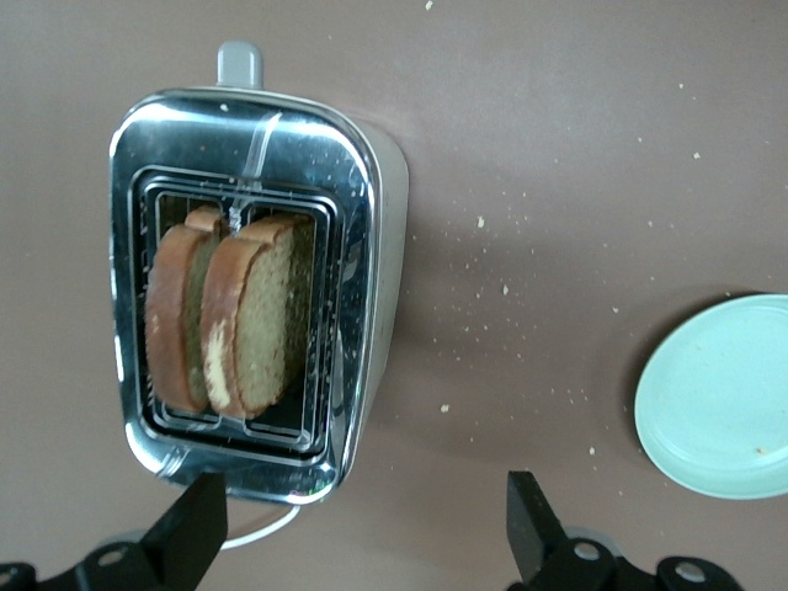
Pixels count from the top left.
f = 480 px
The straight-line distance between the gripper tips and the slice at <259, 282> is 12 cm.
In image space, the end effector points at the toaster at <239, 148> after moving up.
The TCP must translate sideways to align with the toaster, by 7 cm left.
